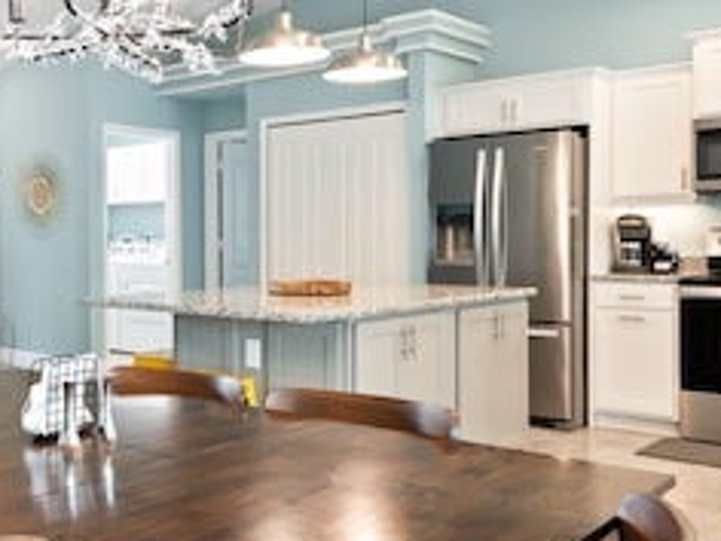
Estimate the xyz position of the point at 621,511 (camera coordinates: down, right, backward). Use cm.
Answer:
(35, 36, -152)

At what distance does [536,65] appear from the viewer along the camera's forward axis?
21.2ft

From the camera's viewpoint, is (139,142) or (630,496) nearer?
(630,496)

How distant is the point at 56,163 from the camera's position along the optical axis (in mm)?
7611

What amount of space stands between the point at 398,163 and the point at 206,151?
2.83 metres

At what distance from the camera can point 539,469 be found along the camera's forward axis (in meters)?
1.78

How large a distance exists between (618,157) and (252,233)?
3349 millimetres

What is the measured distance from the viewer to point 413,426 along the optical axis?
215 centimetres

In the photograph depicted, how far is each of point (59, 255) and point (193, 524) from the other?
22.0 ft

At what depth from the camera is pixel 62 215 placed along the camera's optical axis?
25.0ft

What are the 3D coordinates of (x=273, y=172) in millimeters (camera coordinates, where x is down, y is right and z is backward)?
(-715, -664, -6940)

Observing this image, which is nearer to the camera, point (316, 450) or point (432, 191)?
point (316, 450)

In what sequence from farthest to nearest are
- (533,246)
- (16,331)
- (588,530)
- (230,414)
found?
(16,331) → (533,246) → (230,414) → (588,530)

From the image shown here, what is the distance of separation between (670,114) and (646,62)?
1.42 ft

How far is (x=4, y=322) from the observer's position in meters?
8.06

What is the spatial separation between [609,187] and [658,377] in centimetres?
111

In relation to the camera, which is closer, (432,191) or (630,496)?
(630,496)

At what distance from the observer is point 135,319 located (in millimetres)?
8551

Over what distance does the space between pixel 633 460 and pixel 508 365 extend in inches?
29.6

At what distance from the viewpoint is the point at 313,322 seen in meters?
3.86

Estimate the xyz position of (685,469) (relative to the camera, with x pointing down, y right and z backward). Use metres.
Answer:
(0.97, 1.51, -5.13)

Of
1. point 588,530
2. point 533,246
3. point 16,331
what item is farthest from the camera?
point 16,331

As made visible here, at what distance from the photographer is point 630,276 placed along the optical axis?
584 cm
